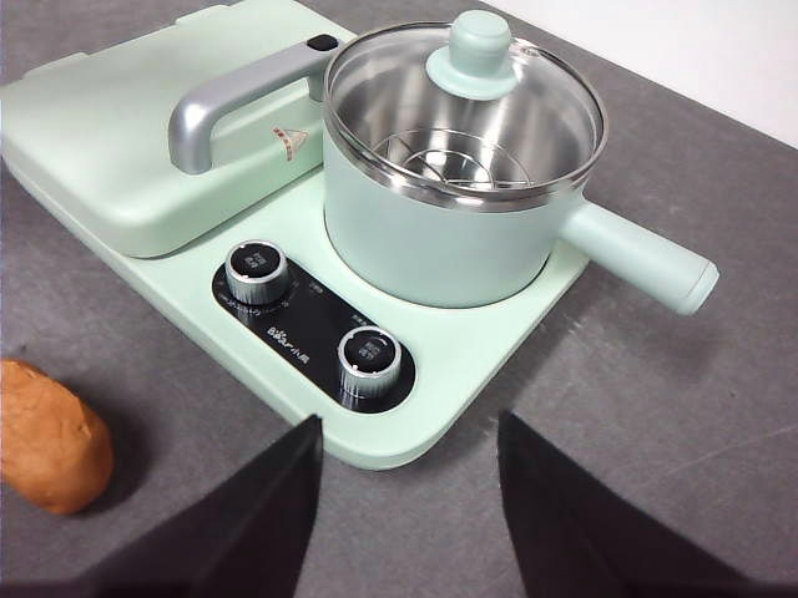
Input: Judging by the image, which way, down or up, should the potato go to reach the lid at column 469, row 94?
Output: Up.
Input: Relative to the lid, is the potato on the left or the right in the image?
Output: Left.
